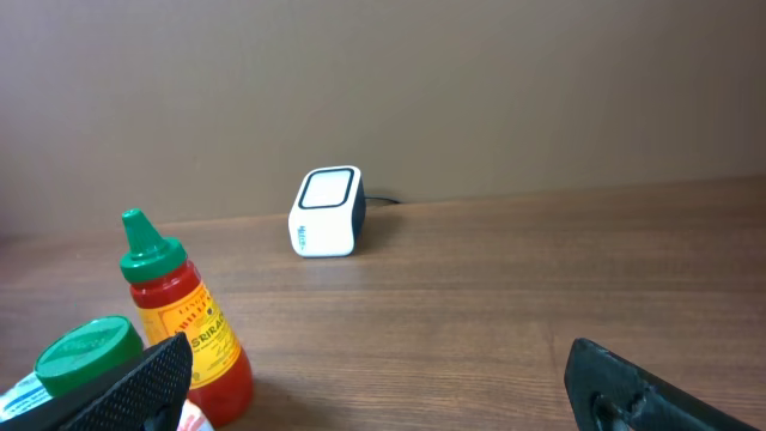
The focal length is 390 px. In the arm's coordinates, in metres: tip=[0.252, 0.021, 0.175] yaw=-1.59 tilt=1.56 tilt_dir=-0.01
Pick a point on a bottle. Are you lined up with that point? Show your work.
Bottle: at (174, 301)
Where the gripper would land if lowered straight down: below the picture
Error right in the picture ≈ -0.154 m
Error up in the picture ≈ 0.140 m
Picture right, in the arm's axes = (cos(yaw), sin(yaw)) = (cos(-1.59), sin(-1.59)) = (-0.019, -1.000)
Picture up, in the arm's axes = (-sin(yaw), cos(yaw)) = (1.000, -0.019)
Move = error right × picture right + error up × picture up = -0.154 × (-0.019, -1.000) + 0.140 × (1.000, -0.019) = (0.143, 0.151) m
Target = tip + move = (0.252, 0.021) + (0.143, 0.151) = (0.395, 0.172) m
Distance to move = √(0.143² + 0.151²) = 0.208 m
Lined up (within 0.02 m)? 0.208 ≥ 0.02, so no
